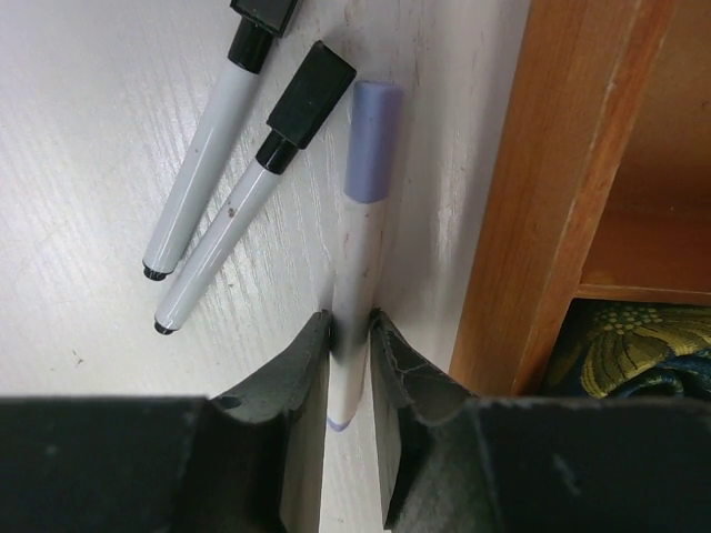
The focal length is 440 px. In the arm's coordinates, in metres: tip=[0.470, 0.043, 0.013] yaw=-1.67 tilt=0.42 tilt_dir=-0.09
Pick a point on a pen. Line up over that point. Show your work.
Pen: at (358, 255)
Going straight down, the gripper lands at: (350, 316)
Error right in the image ≈ 0.003 m
Error up in the image ≈ 0.029 m
Image right, in the arm's axes = (cos(yaw), sin(yaw)) = (cos(-1.67), sin(-1.67)) = (-0.099, -0.995)
Image up, in the arm's axes = (-sin(yaw), cos(yaw)) = (0.995, -0.099)
Move = error right · image right + error up · image up = 0.003 · (-0.099, -0.995) + 0.029 · (0.995, -0.099) = (0.029, -0.006) m
Target = tip + move = (0.470, 0.043) + (0.029, -0.006) = (0.499, 0.037) m
Distance to move = √(0.029² + (-0.006)²) = 0.030 m
Lined up before moving (within 0.02 m)? 0.030 ≥ 0.02, so no
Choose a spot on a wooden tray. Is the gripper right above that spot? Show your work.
Wooden tray: at (522, 200)
Going straight down, the gripper lands at: (350, 316)
Error right in the image ≈ 0.042 m
Error up in the image ≈ 0.050 m
Image right, in the arm's axes = (cos(yaw), sin(yaw)) = (cos(-1.67), sin(-1.67)) = (-0.099, -0.995)
Image up, in the arm's axes = (-sin(yaw), cos(yaw)) = (0.995, -0.099)
Move = error right · image right + error up · image up = 0.042 · (-0.099, -0.995) + 0.050 · (0.995, -0.099) = (0.046, -0.047) m
Target = tip + move = (0.470, 0.043) + (0.046, -0.047) = (0.516, -0.004) m
Distance to move = √(0.046² + (-0.047)²) = 0.066 m
Lined up (within 0.02 m)? 0.066 ≥ 0.02, so no
